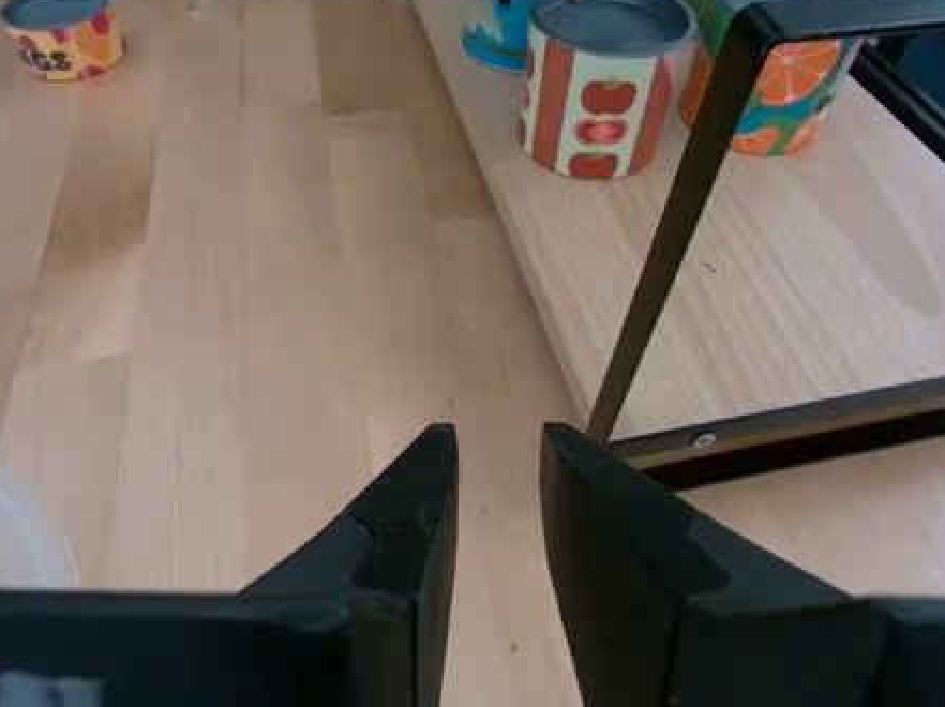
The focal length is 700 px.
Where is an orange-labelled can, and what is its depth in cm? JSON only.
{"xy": [61, 18], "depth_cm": 40.8}
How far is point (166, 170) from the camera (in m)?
0.369
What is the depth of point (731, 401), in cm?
22.5
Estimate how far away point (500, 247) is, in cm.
33.3
